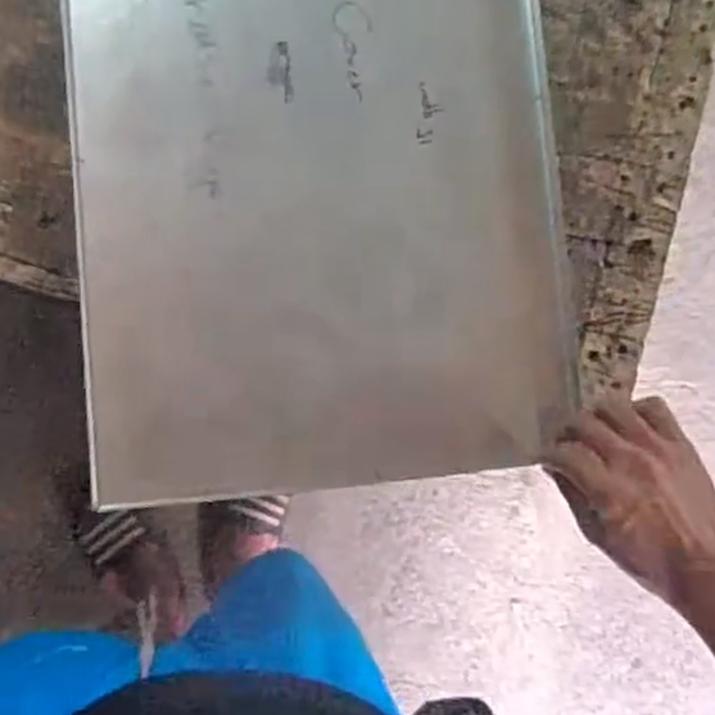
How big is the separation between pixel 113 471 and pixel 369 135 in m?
0.300

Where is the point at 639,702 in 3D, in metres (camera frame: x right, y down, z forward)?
(0.488, 0.599, 1.491)

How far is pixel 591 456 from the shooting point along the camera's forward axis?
21.17 inches

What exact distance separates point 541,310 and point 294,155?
217 mm

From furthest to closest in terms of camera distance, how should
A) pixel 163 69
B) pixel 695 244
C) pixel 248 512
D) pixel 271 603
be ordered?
pixel 695 244 → pixel 248 512 → pixel 271 603 → pixel 163 69

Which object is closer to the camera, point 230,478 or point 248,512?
point 230,478

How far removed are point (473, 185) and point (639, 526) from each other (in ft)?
0.876

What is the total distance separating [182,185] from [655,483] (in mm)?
368

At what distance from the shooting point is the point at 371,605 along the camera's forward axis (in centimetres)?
139.2

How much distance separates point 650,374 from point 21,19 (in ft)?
4.218

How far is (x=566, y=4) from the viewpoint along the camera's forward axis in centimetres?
64.6

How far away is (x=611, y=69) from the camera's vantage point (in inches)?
25.51

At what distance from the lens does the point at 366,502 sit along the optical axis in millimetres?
1404

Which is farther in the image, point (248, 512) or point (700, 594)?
point (248, 512)

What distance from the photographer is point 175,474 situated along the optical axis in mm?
566

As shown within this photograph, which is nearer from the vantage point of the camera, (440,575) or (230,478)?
(230,478)

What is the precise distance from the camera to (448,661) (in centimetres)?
143.1

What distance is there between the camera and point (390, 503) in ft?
4.664

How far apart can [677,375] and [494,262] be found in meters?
1.068

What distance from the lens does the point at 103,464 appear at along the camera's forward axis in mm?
542

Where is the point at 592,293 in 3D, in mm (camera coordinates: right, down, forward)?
(177, -49, 632)

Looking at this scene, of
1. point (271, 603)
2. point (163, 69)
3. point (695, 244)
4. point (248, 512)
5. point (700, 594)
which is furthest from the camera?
point (695, 244)

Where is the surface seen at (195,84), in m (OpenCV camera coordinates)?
(-0.115, -0.194, 0.570)
